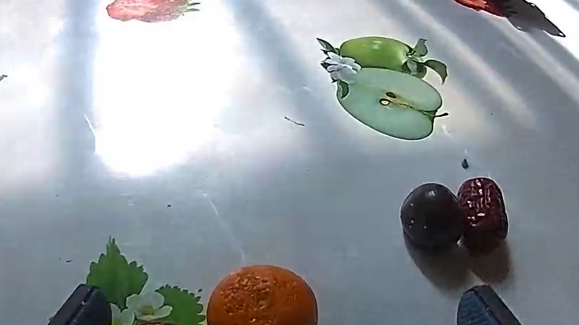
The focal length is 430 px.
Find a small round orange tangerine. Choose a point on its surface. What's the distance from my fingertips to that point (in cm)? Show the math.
Where the fingertips would meet: pixel (284, 276), depth ≈ 13.1 cm
Small round orange tangerine: pixel (263, 314), depth ≈ 11.8 cm
Ahead = object depth − fingertip depth = 11.8 − 13.1 = -1.3 cm
Right of the fingertips ≈ -0.6 cm
Down from the fingertips ≈ 0.8 cm
Total distance = √(ahead² + right² + down²) = √((-1.3)² + (-0.6)² + 0.8²) = 1.6 cm
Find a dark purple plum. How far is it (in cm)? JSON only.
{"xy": [432, 214], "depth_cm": 15.3}
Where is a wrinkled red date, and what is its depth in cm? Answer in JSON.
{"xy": [482, 205], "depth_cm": 15.7}
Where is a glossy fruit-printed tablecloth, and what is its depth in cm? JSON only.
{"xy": [160, 84], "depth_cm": 21.8}
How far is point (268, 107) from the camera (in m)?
0.21
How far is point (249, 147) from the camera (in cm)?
19.2
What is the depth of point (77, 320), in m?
0.09
